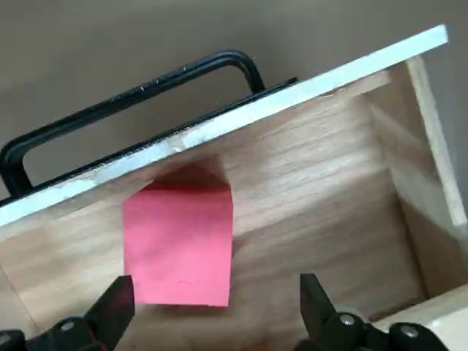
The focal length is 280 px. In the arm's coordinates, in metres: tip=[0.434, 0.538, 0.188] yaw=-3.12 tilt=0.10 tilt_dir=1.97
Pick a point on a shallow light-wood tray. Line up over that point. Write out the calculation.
Shallow light-wood tray: at (314, 183)
Where the gripper would land: (219, 270)
Gap right in the picture ≈ 0.070 m
Gap up in the picture ≈ 0.037 m
Picture right, in the arm's axes = (cos(yaw), sin(yaw)) = (cos(-3.12), sin(-3.12)) = (-1.000, -0.022)
Picture up, in the arm's axes = (-sin(yaw), cos(yaw)) = (0.022, -1.000)
Move = gap right × picture right + gap up × picture up = 0.070 × (-1.000, -0.022) + 0.037 × (0.022, -1.000) = (-0.069, -0.039) m
New position = tip + move = (0.434, 0.538) + (-0.069, -0.039) = (0.365, 0.499) m
Distance to move = √((-0.069)² + (-0.039)²) = 0.079 m
Lined up before moving (within 0.02 m)? 0.079 ≥ 0.02, so no
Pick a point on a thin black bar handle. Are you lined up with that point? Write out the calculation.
Thin black bar handle: at (140, 96)
Where the gripper would land: (219, 270)
Gap right in the picture ≈ -0.044 m
Gap up in the picture ≈ 0.098 m
Picture right, in the arm's axes = (cos(yaw), sin(yaw)) = (cos(-3.12), sin(-3.12)) = (-1.000, -0.022)
Picture up, in the arm's axes = (-sin(yaw), cos(yaw)) = (0.022, -1.000)
Move = gap right × picture right + gap up × picture up = -0.044 × (-1.000, -0.022) + 0.098 × (0.022, -1.000) = (0.046, -0.097) m
New position = tip + move = (0.434, 0.538) + (0.046, -0.097) = (0.480, 0.441) m
Distance to move = √(0.046² + (-0.097)²) = 0.107 m
Lined up (within 0.02 m)? 0.107 ≥ 0.02, so no
